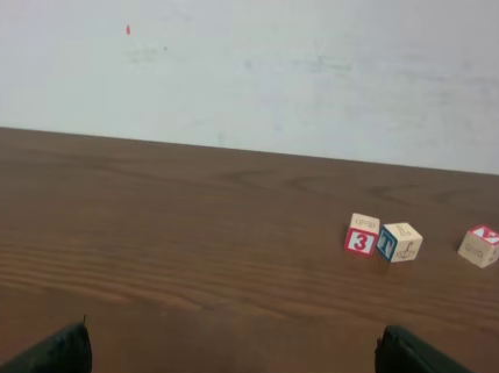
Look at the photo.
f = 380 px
What's the sideways correction so the jaws line up with the red-faced cube at (x=363, y=232)?
(1) 132 millimeters to the left
(2) 132 millimeters to the right
2
How much further along its pointing direction must the tool tip go to reach the level of the red-faced cube at (x=363, y=232)?
(1) 38 millimeters
(2) 140 millimeters
(3) 267 millimeters
(4) 73 millimeters
3
